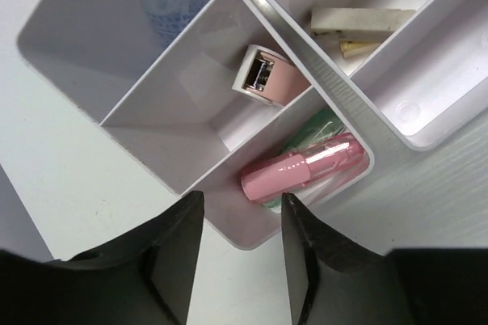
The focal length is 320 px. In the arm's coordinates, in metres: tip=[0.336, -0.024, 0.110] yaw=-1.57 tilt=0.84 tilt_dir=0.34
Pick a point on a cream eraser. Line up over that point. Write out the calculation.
Cream eraser: at (367, 25)
Spot straight below the gripper: (282, 177)
Gap right in the picture ≈ 0.052 m
Gap up in the picture ≈ 0.088 m
Picture right, in the arm's axes = (cos(yaw), sin(yaw)) = (cos(-1.57), sin(-1.57)) = (0.001, -1.000)
Picture up, in the arm's axes = (-sin(yaw), cos(yaw)) = (1.000, 0.001)
Move = gap right × picture right + gap up × picture up = 0.052 × (0.001, -1.000) + 0.088 × (1.000, 0.001) = (0.088, -0.052) m
Target = tip + move = (0.336, -0.024) + (0.088, -0.052) = (0.424, -0.076) m
Length of the move = √(0.088² + (-0.052)²) = 0.102 m
Lined up before the move (within 0.02 m)? 0.102 ≥ 0.02, so no
